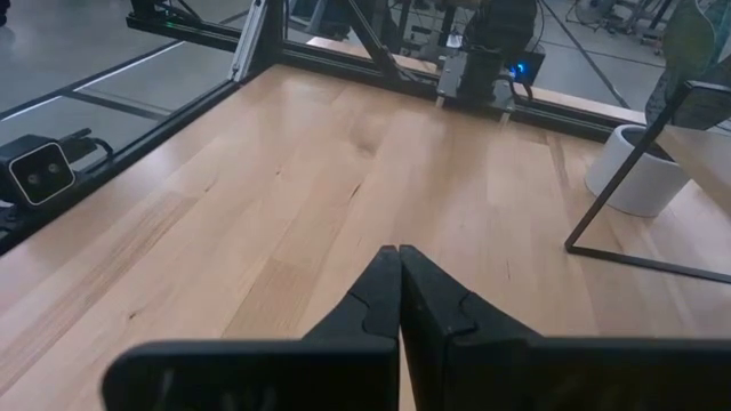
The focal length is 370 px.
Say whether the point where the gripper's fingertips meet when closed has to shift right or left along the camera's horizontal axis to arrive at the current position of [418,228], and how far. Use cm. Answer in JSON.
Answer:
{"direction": "right", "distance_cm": 4.1}

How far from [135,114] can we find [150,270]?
1.932 meters

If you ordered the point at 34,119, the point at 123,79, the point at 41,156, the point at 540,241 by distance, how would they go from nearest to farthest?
the point at 41,156 → the point at 540,241 → the point at 34,119 → the point at 123,79

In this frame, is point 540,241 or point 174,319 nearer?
point 174,319

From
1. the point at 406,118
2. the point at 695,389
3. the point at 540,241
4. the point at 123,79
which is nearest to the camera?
the point at 695,389

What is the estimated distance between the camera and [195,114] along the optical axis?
0.482 metres

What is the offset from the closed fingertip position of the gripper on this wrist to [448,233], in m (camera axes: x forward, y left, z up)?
(0.265, -0.071, -0.010)

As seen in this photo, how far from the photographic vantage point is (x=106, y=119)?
5.904 feet

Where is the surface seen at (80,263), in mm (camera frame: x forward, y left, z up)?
(286, 223, -45)

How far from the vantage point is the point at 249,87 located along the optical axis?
564 millimetres

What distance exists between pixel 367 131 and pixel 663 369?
0.488m

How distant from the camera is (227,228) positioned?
1.098 ft

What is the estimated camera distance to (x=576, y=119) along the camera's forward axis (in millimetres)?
595

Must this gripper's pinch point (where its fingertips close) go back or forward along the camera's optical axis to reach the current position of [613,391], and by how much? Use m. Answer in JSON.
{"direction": "back", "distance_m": 0.074}

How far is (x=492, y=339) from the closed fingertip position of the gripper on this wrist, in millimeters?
53

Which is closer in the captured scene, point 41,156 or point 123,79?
point 41,156

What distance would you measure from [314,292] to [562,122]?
496mm

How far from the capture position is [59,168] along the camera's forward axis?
0.320 m

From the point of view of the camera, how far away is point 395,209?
15.37 inches

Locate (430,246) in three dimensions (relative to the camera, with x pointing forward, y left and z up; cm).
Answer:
(35.6, -6.0, -3.9)

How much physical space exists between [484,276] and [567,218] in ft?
0.514

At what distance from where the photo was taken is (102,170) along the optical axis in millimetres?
364

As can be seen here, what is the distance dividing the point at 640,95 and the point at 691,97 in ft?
10.952

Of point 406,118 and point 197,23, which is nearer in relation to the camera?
point 406,118

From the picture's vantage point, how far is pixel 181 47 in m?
2.664

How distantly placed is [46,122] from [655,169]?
224.9 cm

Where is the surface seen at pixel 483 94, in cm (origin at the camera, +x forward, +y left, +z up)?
(58.6, -18.4, 17.5)
